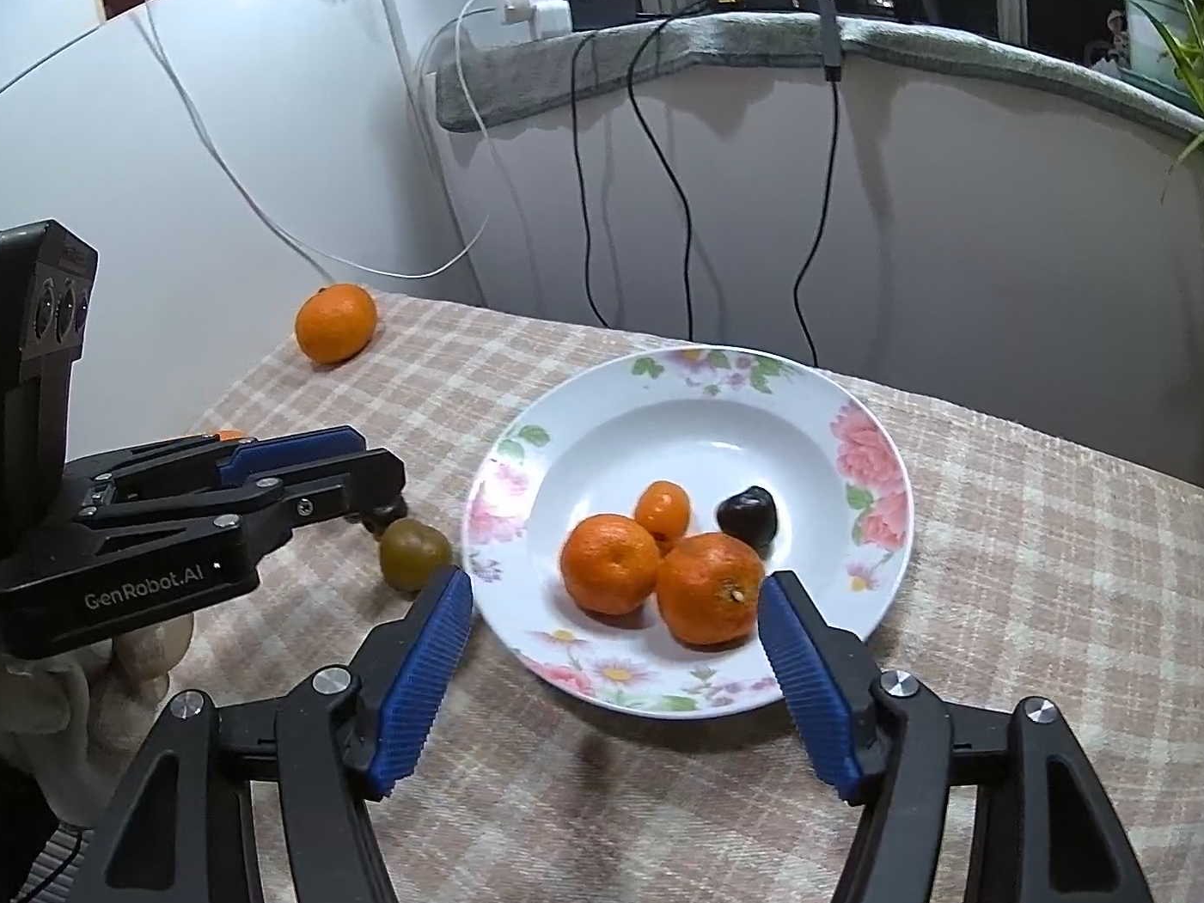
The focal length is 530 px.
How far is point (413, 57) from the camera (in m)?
0.453
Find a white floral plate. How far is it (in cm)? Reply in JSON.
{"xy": [709, 420], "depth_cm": 25.1}
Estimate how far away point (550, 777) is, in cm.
15.8
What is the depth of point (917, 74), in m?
0.256
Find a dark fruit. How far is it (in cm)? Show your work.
Position in the image: (747, 516)
Edge pixels: (724, 500), (777, 529)
Size in the image = √((777 − 724)² + (529 − 500)²) = 60 px
Real size ≈ 2.4 cm
Depth = focal length × real size ÷ size in the image = 530 × 2.4 ÷ 60 = 21.2 cm
